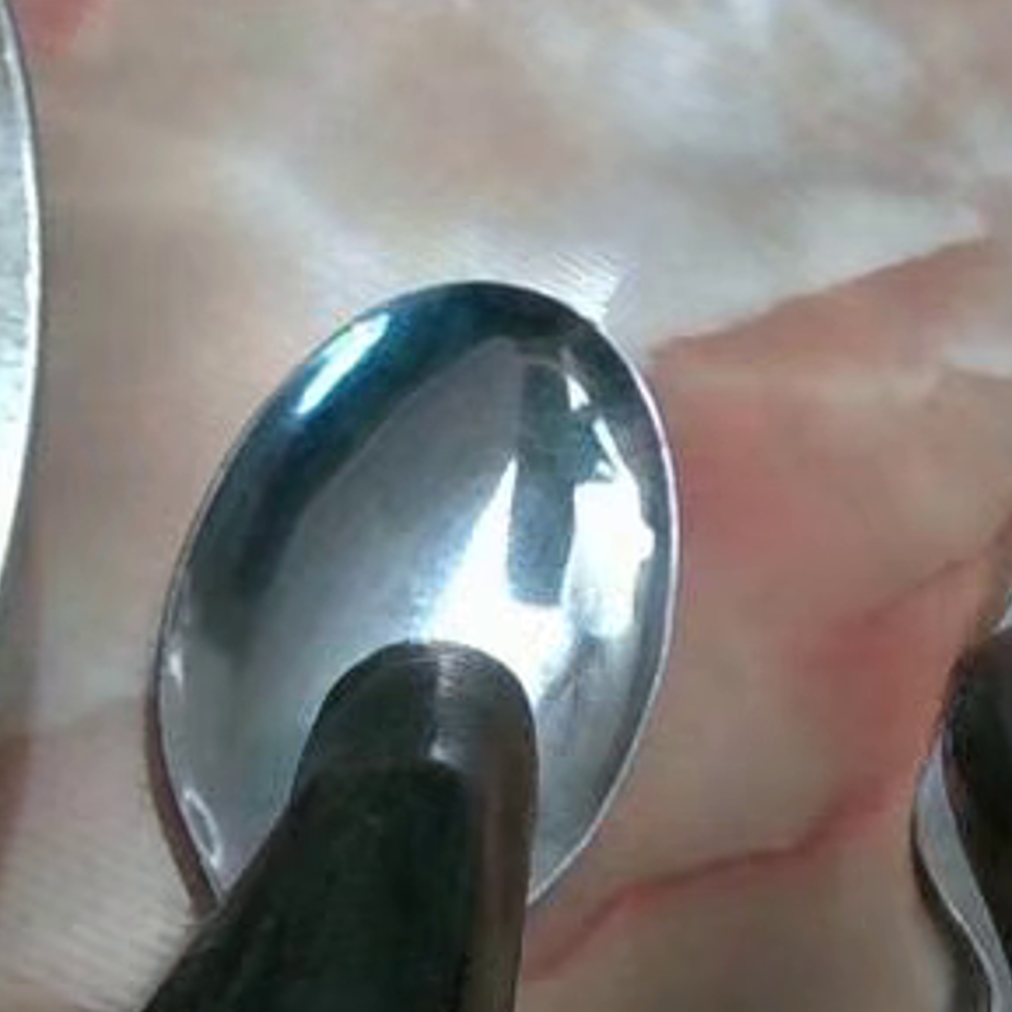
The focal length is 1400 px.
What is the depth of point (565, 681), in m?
0.134
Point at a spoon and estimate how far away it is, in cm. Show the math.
Pixel: (456, 541)
Endpoints: (169, 590), (674, 590)
Span in the image = 674 - 169 = 505 px
Physical span ≈ 5.0 cm
Depth = focal length · physical span / span in the image = 1400 · 5.0 / 505 = 13.9 cm
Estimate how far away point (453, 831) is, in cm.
7.5
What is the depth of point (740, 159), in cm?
16.4
